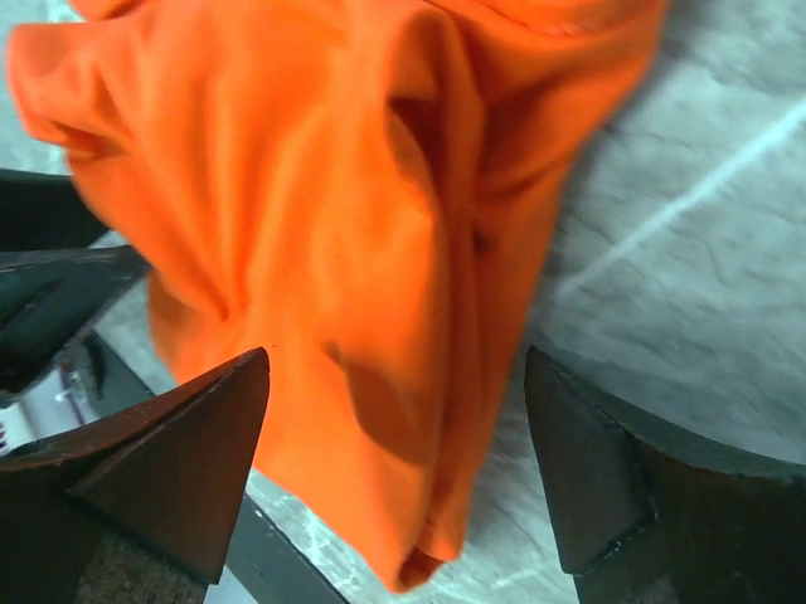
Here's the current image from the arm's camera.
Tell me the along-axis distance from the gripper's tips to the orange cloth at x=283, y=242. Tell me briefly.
1.3 inches from the fingertips.
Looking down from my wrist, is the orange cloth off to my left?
Yes
